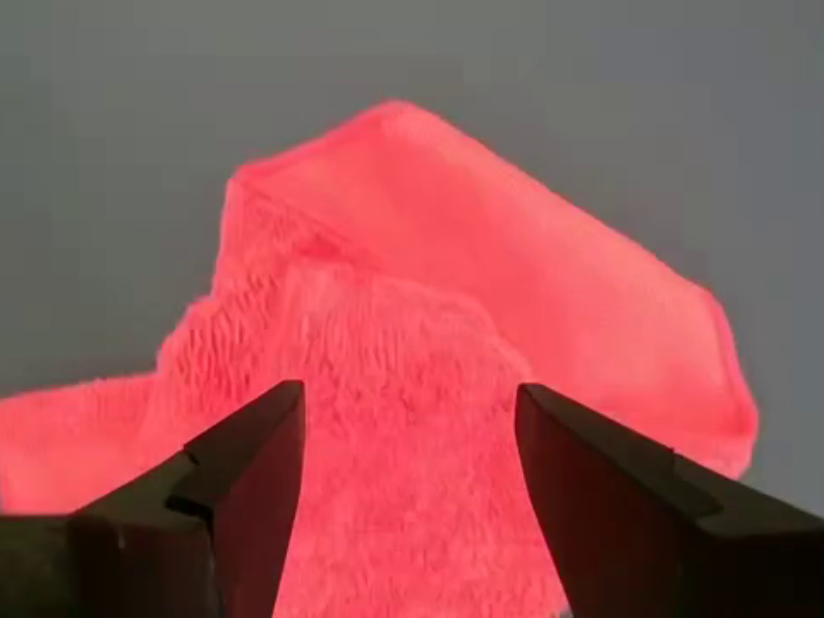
With the gripper as reference, the fleecy pink fabric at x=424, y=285 sits to the right.
The fleecy pink fabric lies ahead of the gripper tips, along the gripper axis, by 85mm.
